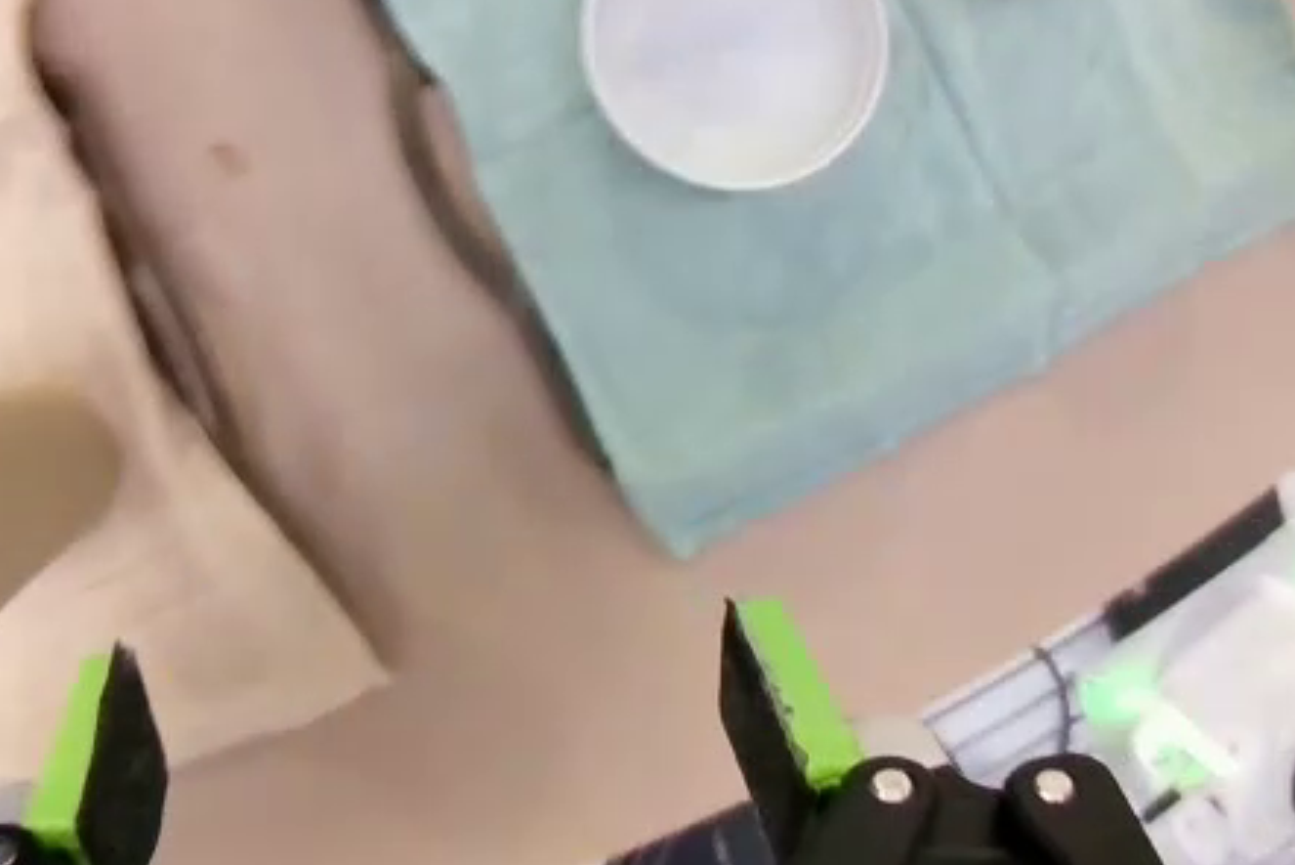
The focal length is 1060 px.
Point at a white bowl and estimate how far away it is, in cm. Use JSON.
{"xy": [733, 19], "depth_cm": 41.2}
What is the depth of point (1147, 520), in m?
0.440
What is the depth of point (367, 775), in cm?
44.0
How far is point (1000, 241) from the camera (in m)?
0.421
